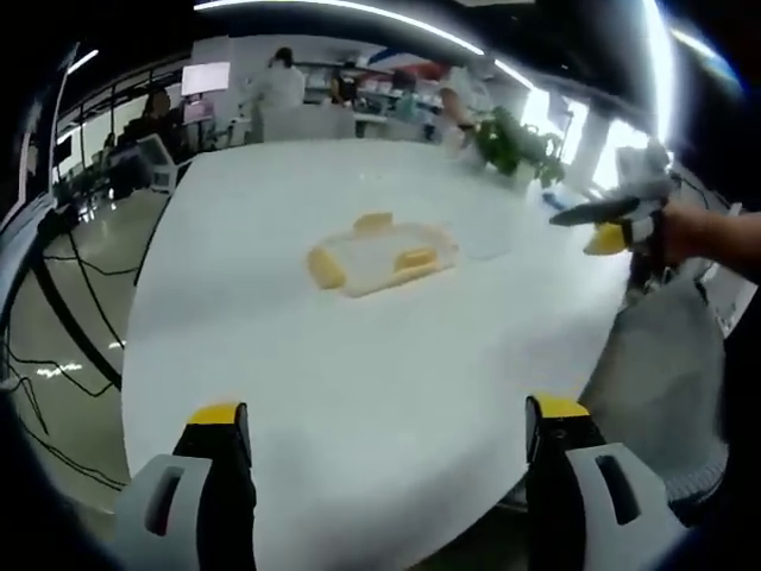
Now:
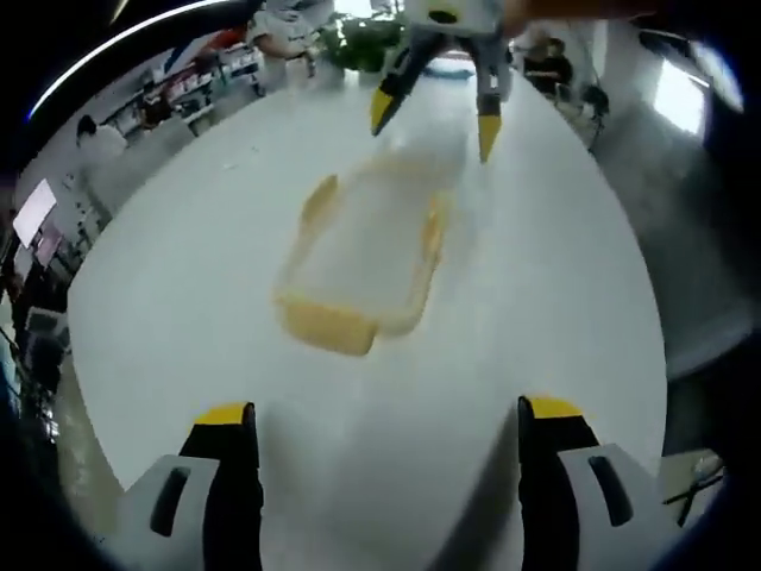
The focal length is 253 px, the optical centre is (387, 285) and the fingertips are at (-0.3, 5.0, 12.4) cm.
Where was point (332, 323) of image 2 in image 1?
[325, 267]
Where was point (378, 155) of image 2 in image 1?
[436, 225]
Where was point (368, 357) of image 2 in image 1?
[324, 289]
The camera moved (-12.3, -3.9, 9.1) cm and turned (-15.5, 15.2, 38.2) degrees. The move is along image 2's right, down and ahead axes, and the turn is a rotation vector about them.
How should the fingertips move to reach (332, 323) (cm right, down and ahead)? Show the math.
Same point in image 1: (325, 267)
Lens distortion: small
Without the rotation = (325, 267) rotated by (15.5, -15.2, -38.2) degrees = (227, 268)
Disparity in x = 227 - 332 = -105 px
Pixels from centre = 227 - 387 = -160 px
Depth = (focal length * move right - pixels from centre * move ahead) / disparity = (253 * (-12.3) - (-160) * 9.1) / (-105) = (-3111.9 - (-1456)) / (-105) = -1655.9 / (-105) = 15.8 cm
Right of the camera = (x - centre x) * depth / focal length = (332 - 387) * 15.8 / 253 = -3.4 cm
Down from the camera = (y - centre y) * depth / focal length = (323 - 285) * 15.8 / 253 = 2.4 cm
From the fingertips = (right, down, depth) - fingertips = (-3.4, 2.4, 15.8) - (-0.3, 5.0, 12.4) = (-3.1, -2.6, 3.4) cm
Would the fingertips close on that exact spot? no
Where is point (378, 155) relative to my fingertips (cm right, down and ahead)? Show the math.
Same point in image 1: (436, 225)
Lens distortion: small
Without the rotation = (436, 225) rotated by (15.5, -15.2, -38.2) degrees = (297, 152)
Disparity in x = 297 - 378 = -81 px
Pixels from centre = 297 - 387 = -90 px
Depth = (focal length * move right - pixels from centre * move ahead) / disparity = (253 * (-12.3) - (-90) * 9.1) / (-81) = (-3111.9 - (-819)) / (-81) = -2292.9 / (-81) = 28.3 cm
Right of the camera ≈ -1.1 cm
Down from the camera ≈ -16.1 cm
From the fingertips = (right, down, depth) - fingertips = (-1.1, -16.1, 28.3) - (-0.3, 5.0, 12.4) = (-0.8, -21.1, 15.9) cm
Would the fingertips close on that exact spot? no
